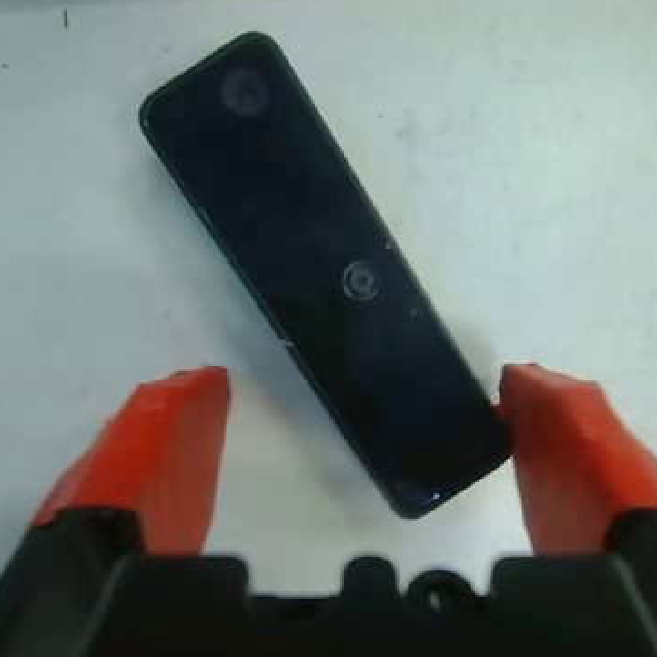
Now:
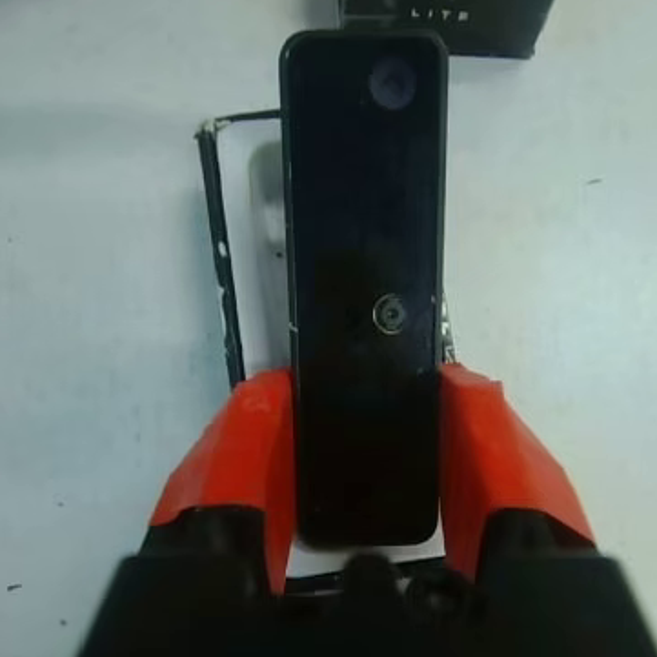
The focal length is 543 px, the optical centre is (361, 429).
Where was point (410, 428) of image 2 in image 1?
moved
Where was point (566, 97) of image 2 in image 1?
out of view
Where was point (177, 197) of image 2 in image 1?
out of view
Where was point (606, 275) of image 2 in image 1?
out of view
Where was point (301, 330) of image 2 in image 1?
moved
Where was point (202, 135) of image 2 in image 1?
out of view
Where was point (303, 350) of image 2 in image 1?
moved
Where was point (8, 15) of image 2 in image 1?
out of view
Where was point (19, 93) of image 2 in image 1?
out of view
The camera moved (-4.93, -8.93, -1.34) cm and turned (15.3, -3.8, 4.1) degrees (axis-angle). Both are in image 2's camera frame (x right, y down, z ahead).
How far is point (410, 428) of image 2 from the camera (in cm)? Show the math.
Same point in image 1: it moved, so can't triangulate
Estimated depth ≈ 11.2 cm
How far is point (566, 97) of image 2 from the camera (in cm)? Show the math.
Same point in image 1: out of view, so can't triangulate
Estimated depth ≈ 15.1 cm
